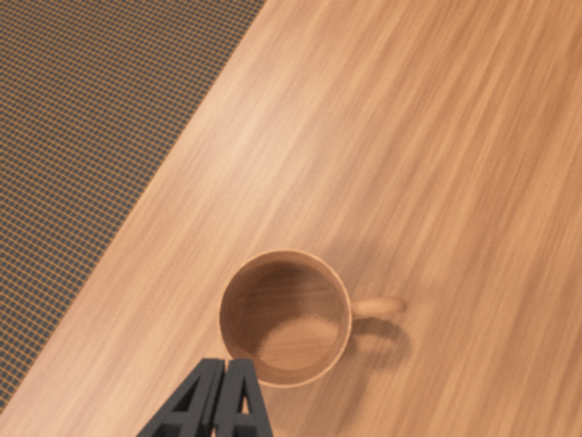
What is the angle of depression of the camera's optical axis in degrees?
74°
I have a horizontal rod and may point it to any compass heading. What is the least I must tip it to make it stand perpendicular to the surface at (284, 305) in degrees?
90°
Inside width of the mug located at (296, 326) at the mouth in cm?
6.8 centimetres
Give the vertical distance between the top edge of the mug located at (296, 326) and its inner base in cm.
5.7 centimetres
